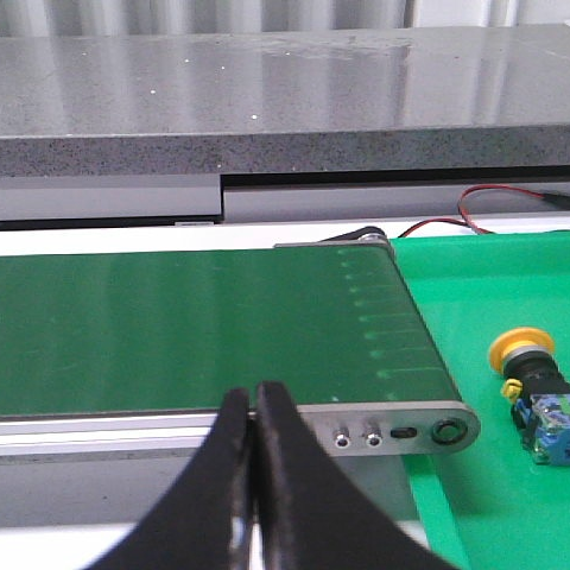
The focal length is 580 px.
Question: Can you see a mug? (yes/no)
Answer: no

Question: teleop check: sideways distance from claw to the button at (544, 398)?
Answer: right by 14.8 centimeters

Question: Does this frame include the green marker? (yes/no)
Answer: no

